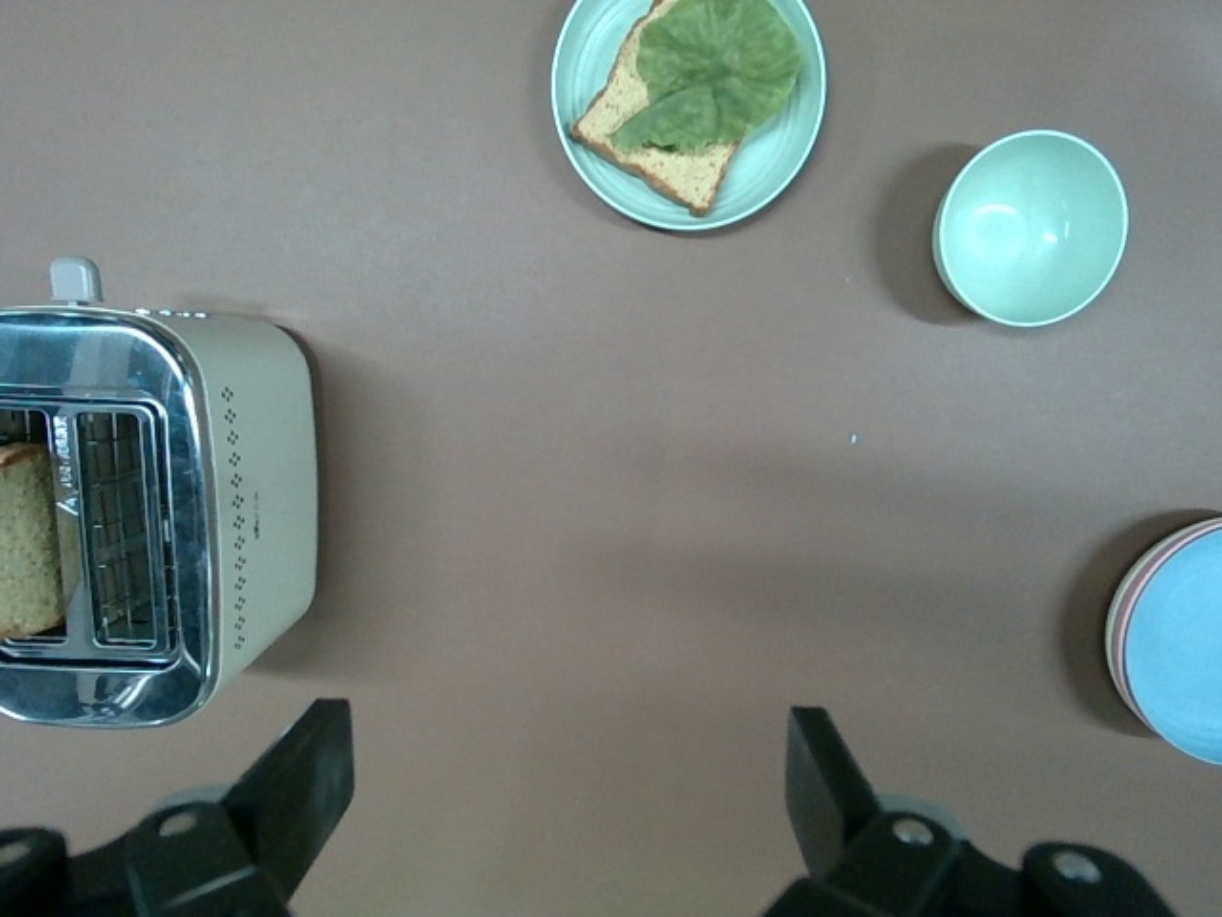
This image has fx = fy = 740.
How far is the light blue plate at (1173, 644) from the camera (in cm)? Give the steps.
Actual span ≈ 15.6 cm
Edges: (1172, 556), (1172, 742)
Apparent span = 742 − 556 = 186 px
Distance = focal length × actual span ÷ apparent span = 740 × 15.6 ÷ 186 = 62.1 cm
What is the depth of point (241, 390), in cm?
46.3
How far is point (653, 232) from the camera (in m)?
0.572
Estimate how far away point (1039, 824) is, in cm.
65.4
